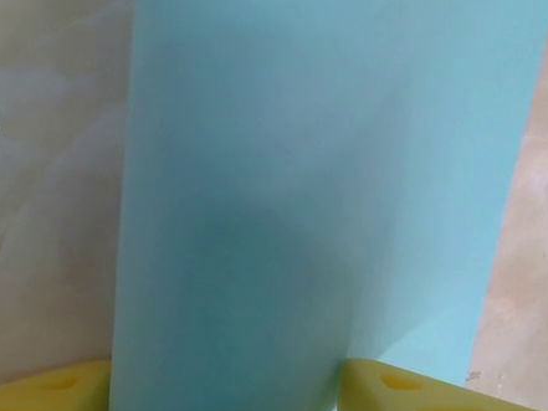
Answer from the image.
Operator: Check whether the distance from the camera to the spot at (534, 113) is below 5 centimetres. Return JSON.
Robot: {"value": false}
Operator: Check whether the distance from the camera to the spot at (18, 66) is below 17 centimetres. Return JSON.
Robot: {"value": true}
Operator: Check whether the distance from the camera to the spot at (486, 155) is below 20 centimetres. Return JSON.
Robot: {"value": true}
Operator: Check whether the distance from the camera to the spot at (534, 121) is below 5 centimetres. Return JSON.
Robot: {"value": false}
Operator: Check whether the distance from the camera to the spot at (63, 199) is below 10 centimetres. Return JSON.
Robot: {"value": true}
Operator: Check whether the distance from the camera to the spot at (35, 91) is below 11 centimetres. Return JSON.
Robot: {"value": true}
